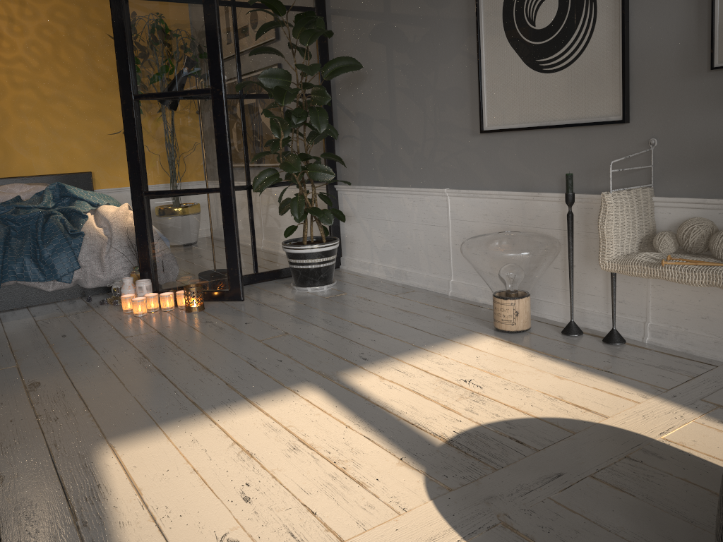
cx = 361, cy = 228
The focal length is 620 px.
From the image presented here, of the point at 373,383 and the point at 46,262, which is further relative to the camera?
the point at 46,262

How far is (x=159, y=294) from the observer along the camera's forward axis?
11.6ft

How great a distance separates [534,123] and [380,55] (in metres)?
1.30

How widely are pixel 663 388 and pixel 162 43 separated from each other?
2995 millimetres

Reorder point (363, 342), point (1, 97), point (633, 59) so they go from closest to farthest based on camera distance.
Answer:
point (633, 59) → point (363, 342) → point (1, 97)

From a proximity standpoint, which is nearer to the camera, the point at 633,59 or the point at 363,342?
the point at 633,59

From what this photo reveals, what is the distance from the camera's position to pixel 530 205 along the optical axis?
2.97 metres

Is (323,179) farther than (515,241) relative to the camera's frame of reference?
Yes

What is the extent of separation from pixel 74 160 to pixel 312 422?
4.84 meters

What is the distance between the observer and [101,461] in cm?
181

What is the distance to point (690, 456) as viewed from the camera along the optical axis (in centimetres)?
164

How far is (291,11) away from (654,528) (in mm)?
3641

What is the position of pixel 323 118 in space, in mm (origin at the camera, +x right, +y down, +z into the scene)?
(-218, -621, 3541)

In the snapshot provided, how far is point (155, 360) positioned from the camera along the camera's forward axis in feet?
8.83

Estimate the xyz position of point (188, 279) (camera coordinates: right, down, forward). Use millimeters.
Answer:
(-1020, 303, 3677)

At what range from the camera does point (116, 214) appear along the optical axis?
4.14 meters

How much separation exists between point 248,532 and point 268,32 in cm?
330

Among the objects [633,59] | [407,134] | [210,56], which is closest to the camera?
[633,59]

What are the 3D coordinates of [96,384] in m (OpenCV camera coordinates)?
(-1.04, 0.61, 2.44)

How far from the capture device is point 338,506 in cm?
151

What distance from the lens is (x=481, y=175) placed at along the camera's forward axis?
321 cm

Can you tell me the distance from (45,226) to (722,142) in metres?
3.67

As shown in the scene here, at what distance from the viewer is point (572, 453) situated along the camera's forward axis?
169 centimetres
